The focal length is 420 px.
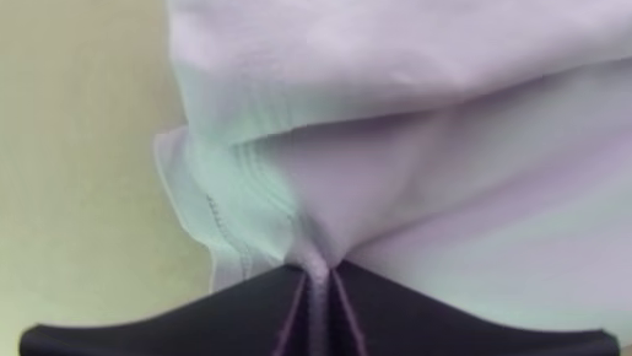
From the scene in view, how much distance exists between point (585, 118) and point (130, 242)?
176 millimetres

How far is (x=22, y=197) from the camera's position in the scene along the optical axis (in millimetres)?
146

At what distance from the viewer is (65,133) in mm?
142

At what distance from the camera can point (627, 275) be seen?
14.6 cm

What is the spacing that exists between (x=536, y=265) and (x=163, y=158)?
0.470ft

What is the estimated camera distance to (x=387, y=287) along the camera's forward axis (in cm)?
8.1

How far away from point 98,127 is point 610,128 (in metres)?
0.195

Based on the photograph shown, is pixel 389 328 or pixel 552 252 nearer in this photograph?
pixel 389 328

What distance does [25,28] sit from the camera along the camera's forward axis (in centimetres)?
13.6

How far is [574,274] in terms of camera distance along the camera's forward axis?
0.146 m

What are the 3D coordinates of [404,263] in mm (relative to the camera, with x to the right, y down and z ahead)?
(30, 29, 139)

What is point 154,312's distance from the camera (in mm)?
152

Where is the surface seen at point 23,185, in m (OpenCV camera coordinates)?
(-0.121, 0.005, 0.145)

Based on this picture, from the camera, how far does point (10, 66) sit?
0.138 metres

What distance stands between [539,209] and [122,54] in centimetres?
16.2

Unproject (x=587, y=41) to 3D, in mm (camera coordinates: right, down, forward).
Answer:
(96, -47, 122)

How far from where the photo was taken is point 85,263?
0.490ft

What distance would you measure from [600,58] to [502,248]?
0.080 m

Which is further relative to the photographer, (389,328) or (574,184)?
(574,184)

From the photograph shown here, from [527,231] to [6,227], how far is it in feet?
0.693

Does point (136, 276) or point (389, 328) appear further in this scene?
point (136, 276)
